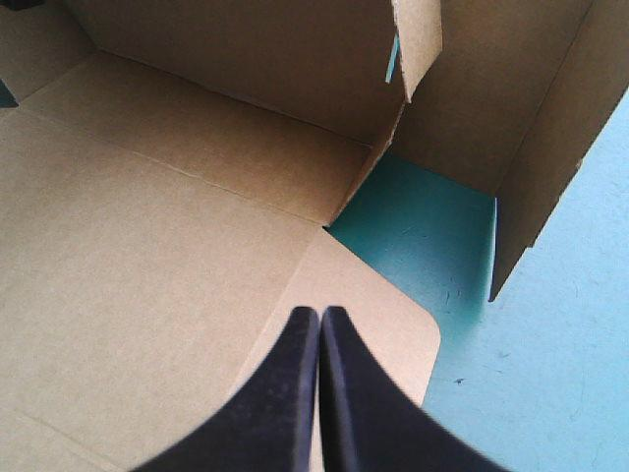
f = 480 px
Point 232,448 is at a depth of 0.063 m.
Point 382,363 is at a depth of 0.283 m.
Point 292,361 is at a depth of 0.091 m.
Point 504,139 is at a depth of 0.323 m.
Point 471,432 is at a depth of 0.263 m.
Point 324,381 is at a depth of 0.096 m.
